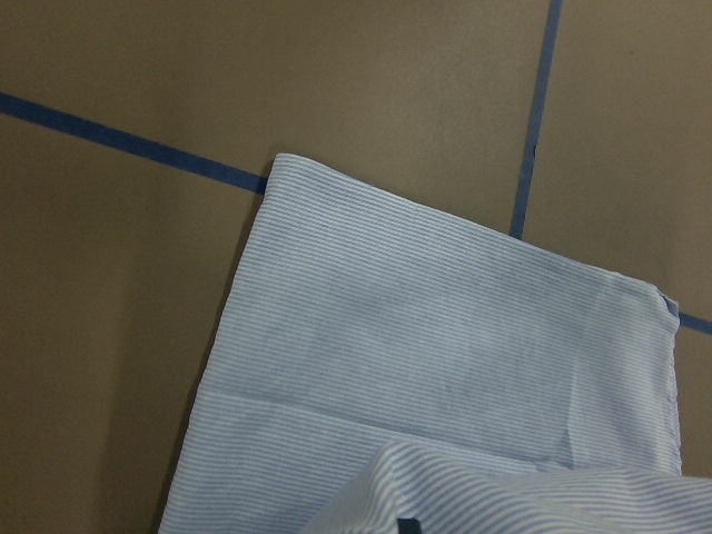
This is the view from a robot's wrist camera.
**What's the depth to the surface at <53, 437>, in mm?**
252 millimetres

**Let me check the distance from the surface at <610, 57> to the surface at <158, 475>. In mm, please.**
409 millimetres

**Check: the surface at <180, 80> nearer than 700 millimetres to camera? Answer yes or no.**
Yes

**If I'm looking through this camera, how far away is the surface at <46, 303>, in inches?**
10.0 inches

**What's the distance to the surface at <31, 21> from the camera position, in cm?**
26.0 centimetres

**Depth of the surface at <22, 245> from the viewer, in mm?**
253 millimetres

